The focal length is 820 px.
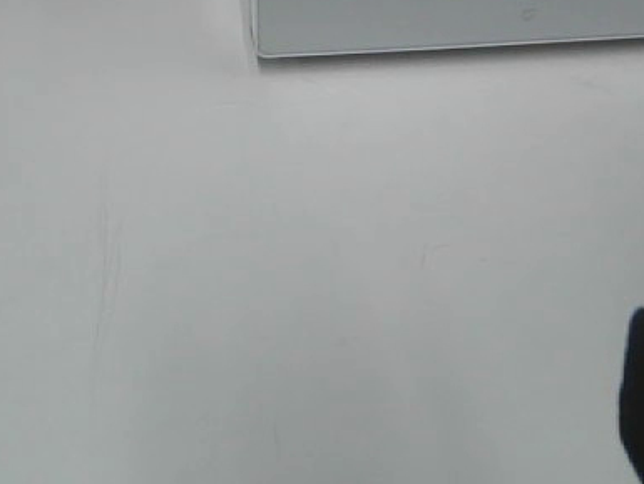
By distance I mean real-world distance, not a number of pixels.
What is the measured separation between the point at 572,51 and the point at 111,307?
1.158 feet

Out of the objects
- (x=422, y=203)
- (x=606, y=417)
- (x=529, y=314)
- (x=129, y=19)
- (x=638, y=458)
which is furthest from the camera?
(x=129, y=19)

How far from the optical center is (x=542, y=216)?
477 millimetres

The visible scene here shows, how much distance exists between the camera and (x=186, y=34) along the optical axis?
22.09 inches

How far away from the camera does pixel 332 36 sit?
51.9 centimetres

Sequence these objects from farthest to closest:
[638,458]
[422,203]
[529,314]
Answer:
[422,203] → [529,314] → [638,458]

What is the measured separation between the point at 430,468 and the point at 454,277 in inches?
4.19

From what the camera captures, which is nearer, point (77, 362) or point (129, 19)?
point (77, 362)

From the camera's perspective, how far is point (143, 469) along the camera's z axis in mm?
380

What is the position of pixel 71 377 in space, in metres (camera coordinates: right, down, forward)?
(-0.122, 0.065, 0.405)

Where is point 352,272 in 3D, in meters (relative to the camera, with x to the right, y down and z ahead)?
(0.016, 0.016, 0.449)

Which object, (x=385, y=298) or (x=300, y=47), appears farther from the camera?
(x=300, y=47)

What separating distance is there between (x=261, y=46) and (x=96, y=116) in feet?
0.372

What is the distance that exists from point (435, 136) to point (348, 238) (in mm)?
98

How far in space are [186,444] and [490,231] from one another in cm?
20.3

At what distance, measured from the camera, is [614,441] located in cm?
40.0

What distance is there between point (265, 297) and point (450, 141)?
0.160 metres

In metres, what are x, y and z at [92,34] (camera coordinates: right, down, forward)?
(-0.158, -0.143, 0.558)

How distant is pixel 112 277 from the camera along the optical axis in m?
0.440

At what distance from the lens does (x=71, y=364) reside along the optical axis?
40.9 centimetres

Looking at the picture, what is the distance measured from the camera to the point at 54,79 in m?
0.529

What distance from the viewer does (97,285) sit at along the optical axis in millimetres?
436
